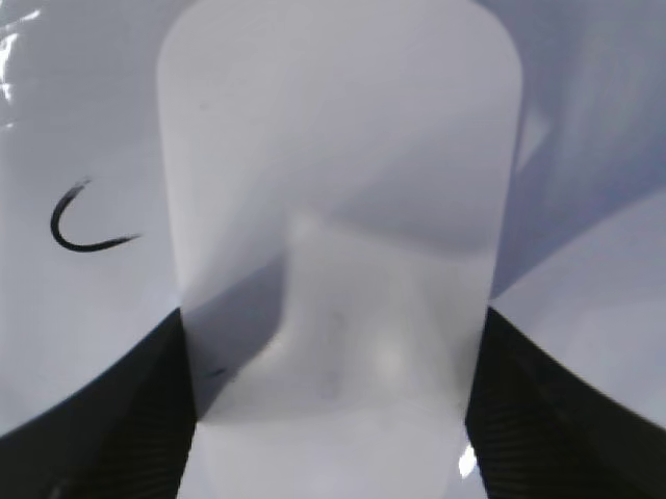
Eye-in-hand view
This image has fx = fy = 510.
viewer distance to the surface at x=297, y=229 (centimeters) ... 9.5
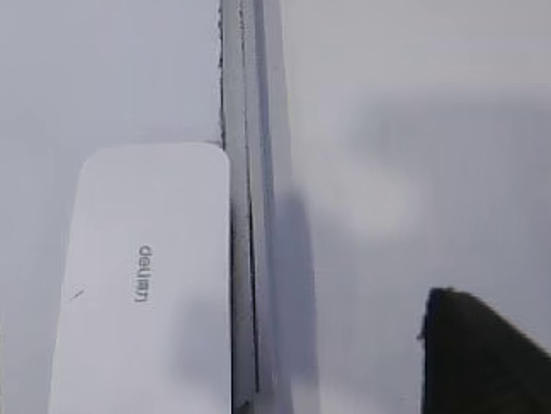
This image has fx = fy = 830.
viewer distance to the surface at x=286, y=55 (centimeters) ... 39.8
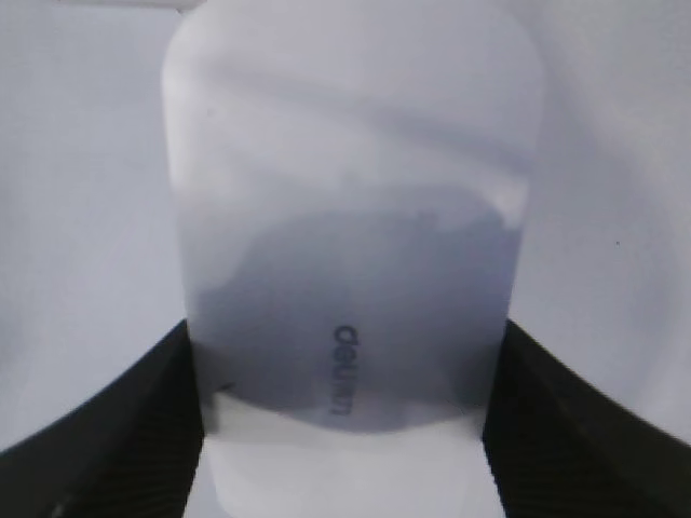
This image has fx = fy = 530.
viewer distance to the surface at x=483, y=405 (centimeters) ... 11.2
